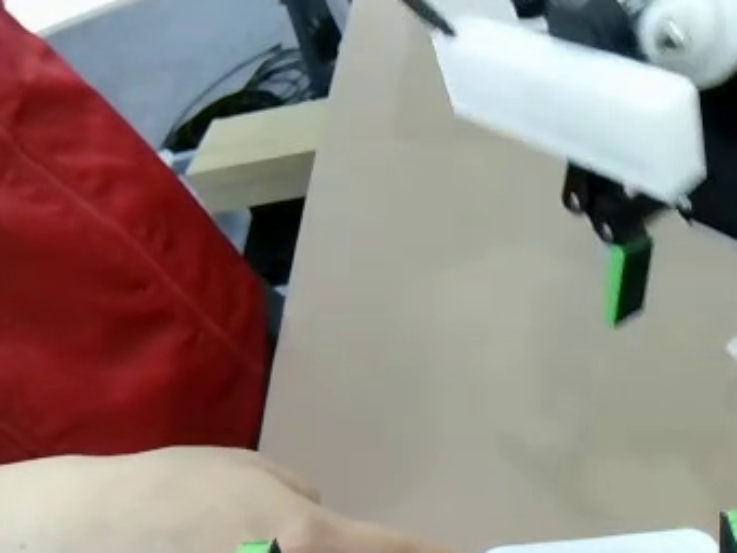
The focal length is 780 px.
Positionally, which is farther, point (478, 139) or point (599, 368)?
point (478, 139)

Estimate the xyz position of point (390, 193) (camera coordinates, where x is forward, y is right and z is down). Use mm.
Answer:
(633, 17, -67)

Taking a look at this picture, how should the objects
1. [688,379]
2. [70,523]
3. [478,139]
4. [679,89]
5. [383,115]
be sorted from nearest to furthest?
[679,89]
[70,523]
[688,379]
[478,139]
[383,115]

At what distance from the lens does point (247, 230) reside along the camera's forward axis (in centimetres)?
183.7

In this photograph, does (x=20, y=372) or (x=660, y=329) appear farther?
(x=20, y=372)

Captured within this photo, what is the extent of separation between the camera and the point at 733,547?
118 mm

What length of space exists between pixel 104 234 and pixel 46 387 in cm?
12.3

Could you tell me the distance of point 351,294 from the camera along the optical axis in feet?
1.938

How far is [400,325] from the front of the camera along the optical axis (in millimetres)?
562

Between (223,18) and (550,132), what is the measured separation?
8.421 feet

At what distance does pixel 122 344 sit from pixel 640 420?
0.394 meters

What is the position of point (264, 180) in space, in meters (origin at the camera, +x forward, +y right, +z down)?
(1.781, -0.239, -0.219)

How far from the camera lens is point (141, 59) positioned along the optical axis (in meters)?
2.581

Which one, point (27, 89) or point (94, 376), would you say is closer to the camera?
point (27, 89)

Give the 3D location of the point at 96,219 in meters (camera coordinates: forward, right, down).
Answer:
(0.577, -0.209, -0.045)

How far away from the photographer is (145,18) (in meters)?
2.735

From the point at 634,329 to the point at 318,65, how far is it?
1.566m

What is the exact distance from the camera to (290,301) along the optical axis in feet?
1.993

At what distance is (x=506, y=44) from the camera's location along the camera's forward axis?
7.32 inches

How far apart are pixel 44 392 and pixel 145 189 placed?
189 mm

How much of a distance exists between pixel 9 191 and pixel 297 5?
4.605 ft

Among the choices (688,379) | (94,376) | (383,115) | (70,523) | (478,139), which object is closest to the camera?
(70,523)

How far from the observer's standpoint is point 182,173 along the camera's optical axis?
196.7 cm
